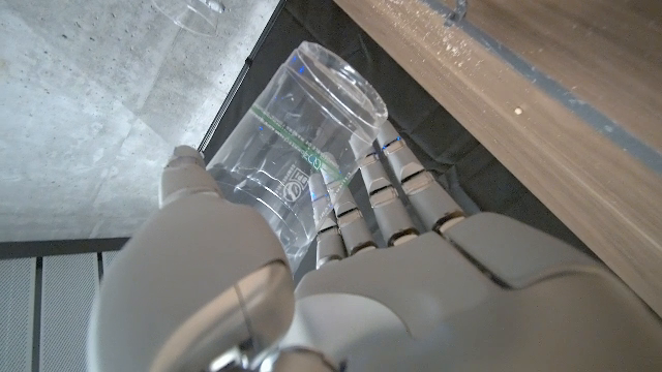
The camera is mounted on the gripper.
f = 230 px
Operator: How far back from the lens is the surface at (89, 301) in metres? Use a full sentence.
Robot: The picture puts the surface at (89, 301) at a depth of 1.07 m.
Operator: Depth reading at the surface at (476, 184) in metres? Use a full sentence.
Robot: From the lens, the surface at (476, 184) is about 0.42 m away.
Operator: What's the spatial distance between the surface at (481, 150) and the surface at (79, 248) in metres? Use a full sentence.
Robot: Measured point to point, the surface at (481, 150) and the surface at (79, 248) are 1.74 m apart.
Operator: distance from the surface at (476, 184) to the surface at (528, 30) in metres? Use a full sentence.
Robot: Measured in 3D, the distance from the surface at (476, 184) to the surface at (528, 30) is 0.32 m.
Operator: Find the distance between the surface at (107, 61) and the surface at (89, 301). I need it in metres. Use a full sentence.
Robot: The straight-line distance between the surface at (107, 61) and the surface at (89, 301) is 1.00 m.
Operator: Which is nearer in depth, the surface at (528, 30) or the surface at (79, 248)? Use a full sentence.
Robot: Of the surface at (528, 30) and the surface at (79, 248), the one in front from the camera's view is the surface at (528, 30).
